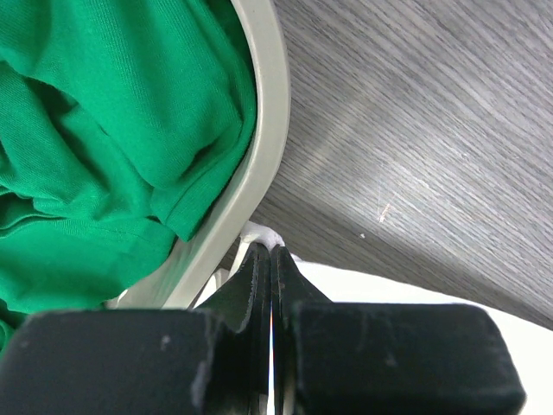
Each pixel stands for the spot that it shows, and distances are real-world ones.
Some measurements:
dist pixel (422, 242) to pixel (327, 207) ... 0.055 meters
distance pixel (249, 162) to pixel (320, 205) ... 0.083 meters
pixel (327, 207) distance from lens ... 0.177 meters
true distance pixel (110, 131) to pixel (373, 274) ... 0.152 meters
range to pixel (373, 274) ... 0.195 meters
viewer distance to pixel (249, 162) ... 0.101 meters
